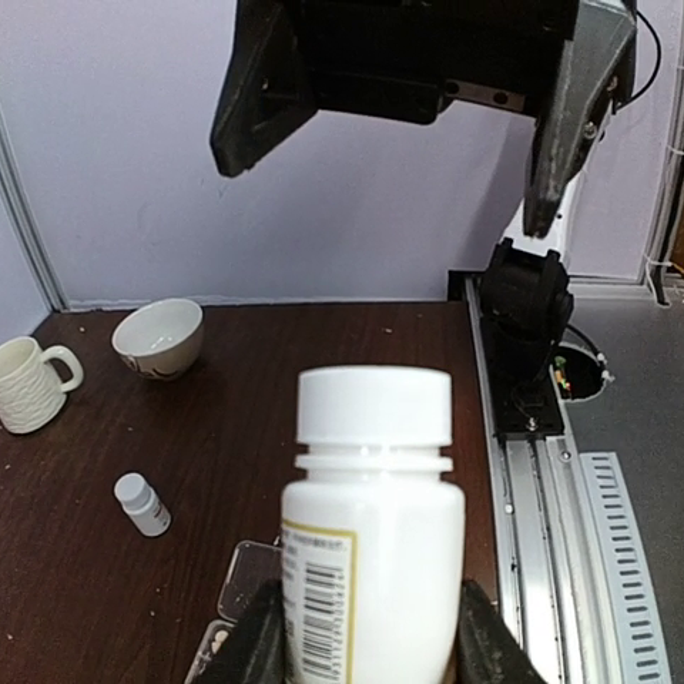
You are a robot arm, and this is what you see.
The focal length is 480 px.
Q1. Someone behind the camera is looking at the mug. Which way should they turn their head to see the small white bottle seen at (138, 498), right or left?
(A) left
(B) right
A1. B

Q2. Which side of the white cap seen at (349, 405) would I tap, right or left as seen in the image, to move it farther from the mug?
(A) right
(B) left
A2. B

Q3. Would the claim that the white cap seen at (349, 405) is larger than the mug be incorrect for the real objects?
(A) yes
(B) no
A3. A

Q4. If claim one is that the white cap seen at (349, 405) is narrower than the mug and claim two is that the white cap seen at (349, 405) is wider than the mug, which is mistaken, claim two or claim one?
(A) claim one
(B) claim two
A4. B

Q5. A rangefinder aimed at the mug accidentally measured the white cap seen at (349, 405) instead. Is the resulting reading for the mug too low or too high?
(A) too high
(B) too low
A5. B

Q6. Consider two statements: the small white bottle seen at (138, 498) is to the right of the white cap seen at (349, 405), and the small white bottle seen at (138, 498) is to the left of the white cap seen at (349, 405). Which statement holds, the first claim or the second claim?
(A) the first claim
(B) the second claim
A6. B

